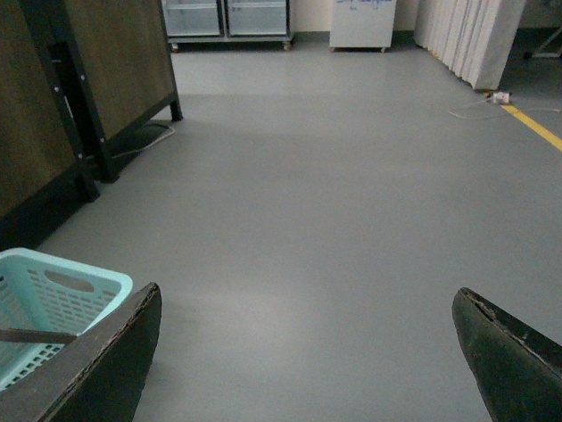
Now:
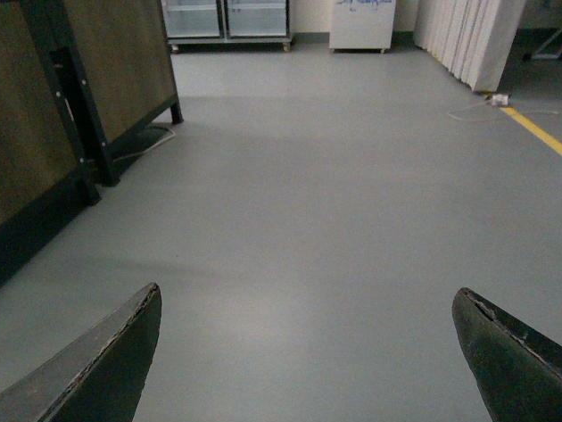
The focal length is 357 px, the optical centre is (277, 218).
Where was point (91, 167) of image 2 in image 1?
[90, 163]
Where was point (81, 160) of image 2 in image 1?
[80, 156]
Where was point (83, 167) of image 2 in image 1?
[82, 163]
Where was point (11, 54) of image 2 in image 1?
[8, 49]
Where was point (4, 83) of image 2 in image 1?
[2, 78]
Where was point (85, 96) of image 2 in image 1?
[83, 92]
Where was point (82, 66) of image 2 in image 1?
[81, 62]
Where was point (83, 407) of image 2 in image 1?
on the gripper
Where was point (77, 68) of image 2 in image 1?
[75, 63]
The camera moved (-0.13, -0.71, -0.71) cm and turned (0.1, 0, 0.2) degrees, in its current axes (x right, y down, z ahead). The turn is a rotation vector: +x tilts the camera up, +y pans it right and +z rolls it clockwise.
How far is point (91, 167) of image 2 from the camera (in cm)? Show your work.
In image 1: (90, 163)
Lens distortion: small
Without the rotation = (90, 163) rotated by (-0.1, 0, -0.2) degrees = (90, 164)
Disparity in y = 164 - 167 = -3 px, too small to triangulate
Depth by eye ≈ 124.1 cm
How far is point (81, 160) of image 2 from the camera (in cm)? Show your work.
In image 1: (80, 156)
Lens distortion: small
Without the rotation = (80, 156) rotated by (-0.1, 0, -0.2) degrees = (80, 157)
Disparity in y = 157 - 160 = -3 px, too small to triangulate
Depth by eye ≈ 107.8 cm
